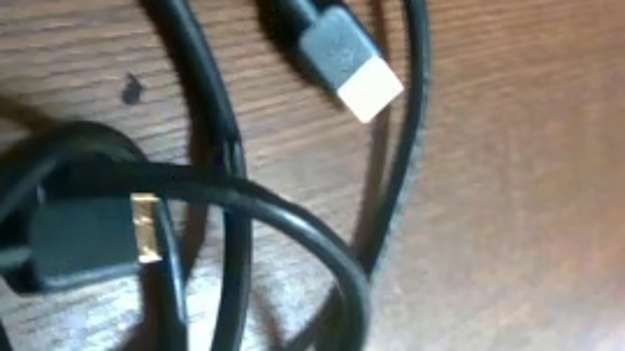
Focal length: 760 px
the surface at 621,314 vs the surface at 363,82, which is further away
Answer in a sentence.
My answer is the surface at 621,314.
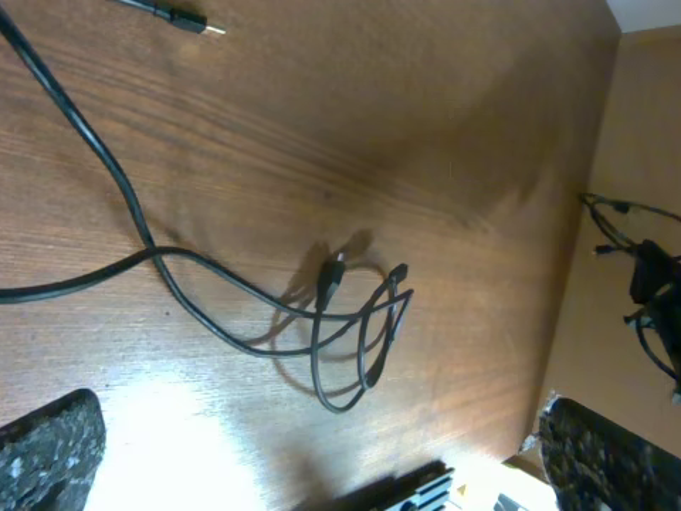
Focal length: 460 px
the surface at 622,206 vs the surface at 437,176, which is further away
Answer in a sentence.
My answer is the surface at 622,206.
